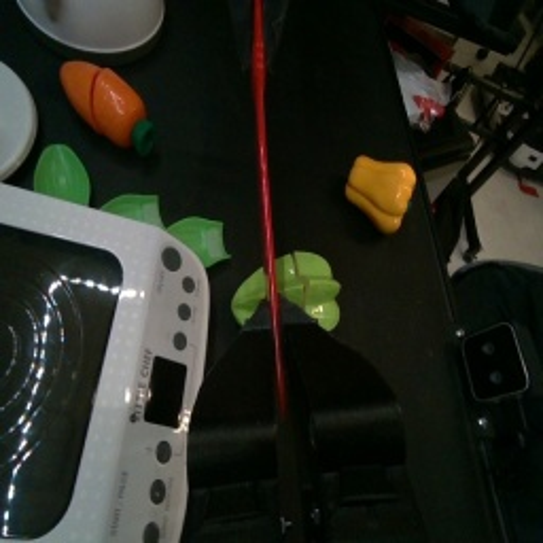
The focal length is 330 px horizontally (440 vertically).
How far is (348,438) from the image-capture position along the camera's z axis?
2.89 inches

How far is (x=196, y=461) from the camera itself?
0.074m

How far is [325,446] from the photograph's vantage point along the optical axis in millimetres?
73

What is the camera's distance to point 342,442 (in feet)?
0.241
